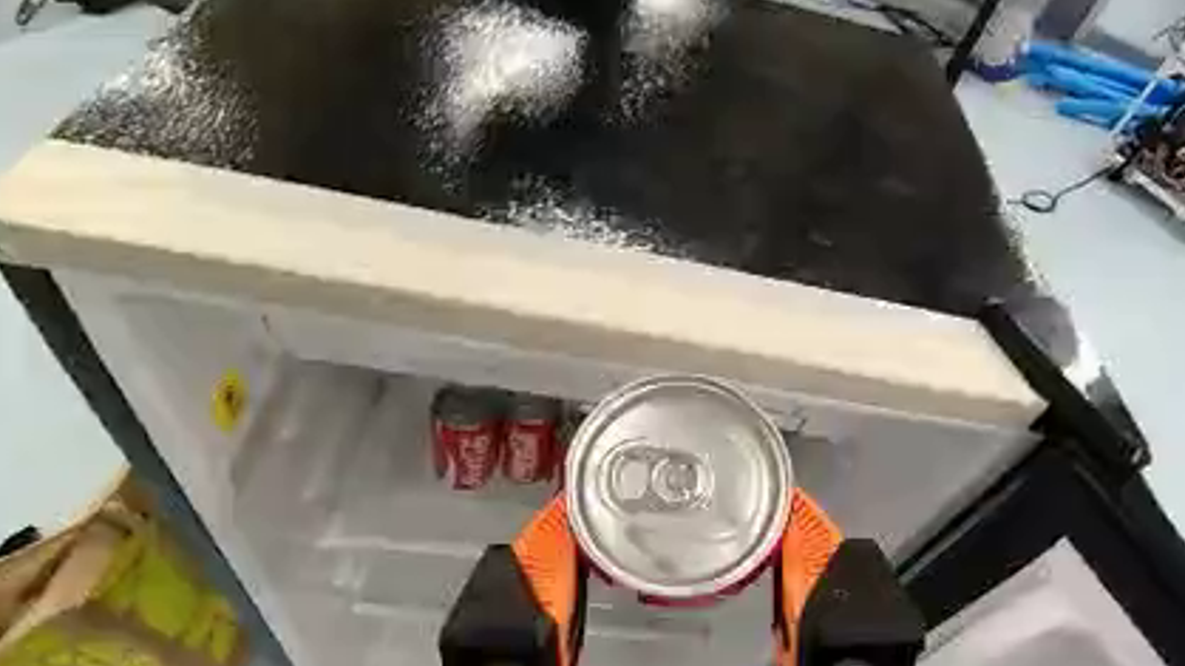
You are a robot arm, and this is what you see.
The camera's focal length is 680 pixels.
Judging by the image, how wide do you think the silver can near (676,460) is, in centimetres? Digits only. 5.7
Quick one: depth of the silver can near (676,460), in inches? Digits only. 6.9
